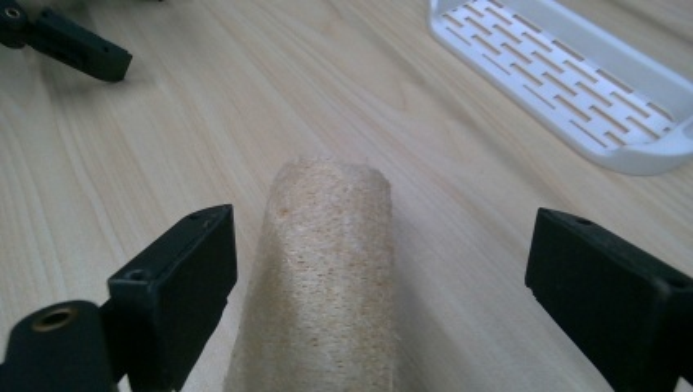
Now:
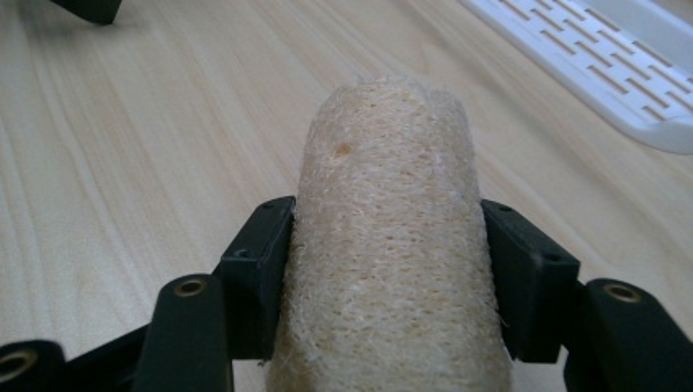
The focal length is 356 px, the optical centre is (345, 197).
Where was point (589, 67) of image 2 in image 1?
[556, 98]
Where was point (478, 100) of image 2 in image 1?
[452, 134]
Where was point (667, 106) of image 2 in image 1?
[627, 131]
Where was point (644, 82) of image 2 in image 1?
[606, 108]
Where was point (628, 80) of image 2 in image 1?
[592, 108]
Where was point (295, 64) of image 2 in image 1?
[285, 109]
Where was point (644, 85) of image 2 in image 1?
[606, 111]
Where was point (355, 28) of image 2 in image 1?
[339, 71]
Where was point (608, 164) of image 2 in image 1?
[573, 188]
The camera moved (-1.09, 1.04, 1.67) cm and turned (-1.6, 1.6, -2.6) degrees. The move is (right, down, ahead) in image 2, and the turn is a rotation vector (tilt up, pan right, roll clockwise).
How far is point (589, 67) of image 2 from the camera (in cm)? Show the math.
In image 1: (556, 98)
Lens distortion: small
Corrected for the turn = (556, 98) rotated by (1.6, -1.6, 2.6) degrees = (549, 98)
Parallax in x = 549 - 589 = -40 px
Pixels from centre = 549 - 345 = 204 px
Depth = (focal length * move right - pixels from centre * move ahead) / parallax = (356 * (-1.09) - 204 * 1.67) / (-40) = (-388.04 - 340.68) / (-40) = -728.72 / (-40) = 18.2 cm
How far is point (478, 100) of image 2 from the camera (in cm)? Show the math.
In image 1: (452, 134)
Lens distortion: small
Corrected for the turn = (452, 134) rotated by (1.6, -1.6, 2.6) degrees = (445, 129)
Parallax in x = 445 - 478 = -33 px
Pixels from centre = 445 - 345 = 100 px
Depth = (focal length * move right - pixels from centre * move ahead) / parallax = (356 * (-1.09) - 100 * 1.67) / (-33) = (-388.04 - 167) / (-33) = -555.04 / (-33) = 16.8 cm
